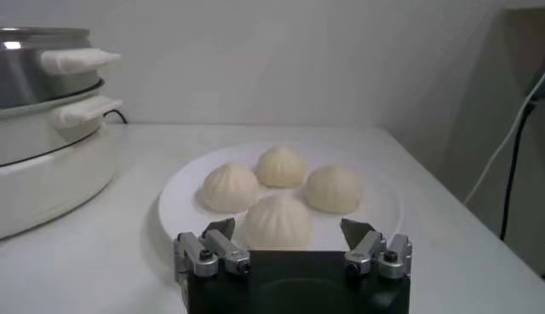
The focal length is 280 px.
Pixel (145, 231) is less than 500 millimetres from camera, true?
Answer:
yes
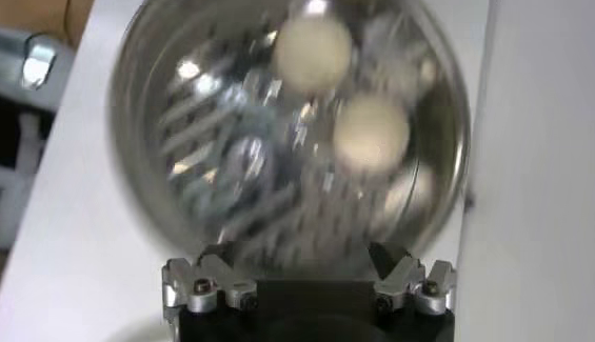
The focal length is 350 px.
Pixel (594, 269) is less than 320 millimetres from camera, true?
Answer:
no
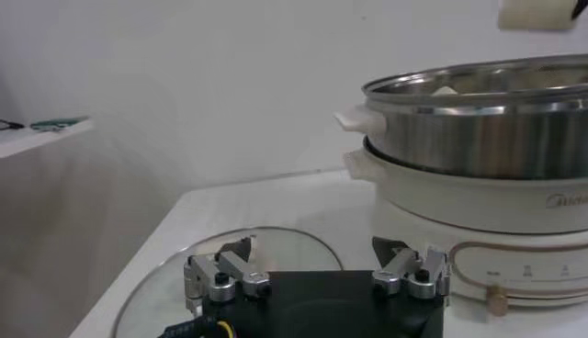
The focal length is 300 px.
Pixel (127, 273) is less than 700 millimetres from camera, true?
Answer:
yes
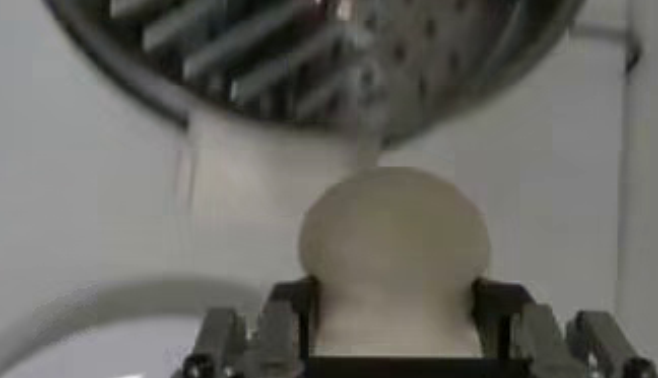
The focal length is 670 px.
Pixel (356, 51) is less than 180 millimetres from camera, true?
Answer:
no
